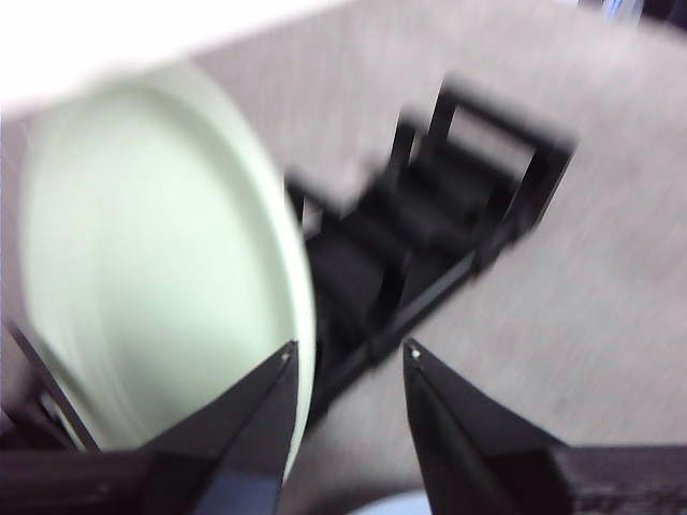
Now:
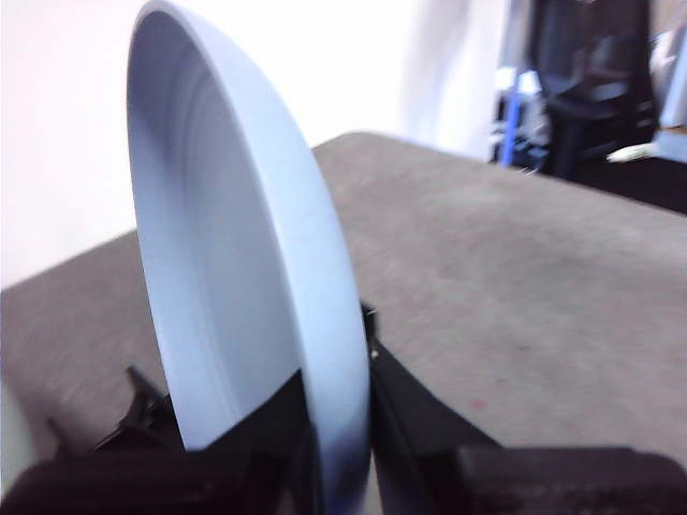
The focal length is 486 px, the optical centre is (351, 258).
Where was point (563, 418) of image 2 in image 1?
out of view
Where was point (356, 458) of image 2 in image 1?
on the gripper
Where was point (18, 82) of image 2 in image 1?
out of view
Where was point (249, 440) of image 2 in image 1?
on the gripper
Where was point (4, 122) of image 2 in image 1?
out of view
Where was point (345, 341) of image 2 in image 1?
moved
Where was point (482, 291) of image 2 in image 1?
[643, 151]
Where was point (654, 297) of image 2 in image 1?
out of view
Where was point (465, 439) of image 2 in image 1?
on the gripper
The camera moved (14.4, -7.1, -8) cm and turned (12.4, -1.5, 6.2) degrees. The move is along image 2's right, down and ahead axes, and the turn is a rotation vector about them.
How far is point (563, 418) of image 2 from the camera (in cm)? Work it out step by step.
Match in image 1: out of view, so can't triangulate
Depth ≈ 43.2 cm
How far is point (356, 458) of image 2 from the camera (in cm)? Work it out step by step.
Match in image 1: it moves with the camera, so can't triangulate
Depth ≈ 9.9 cm
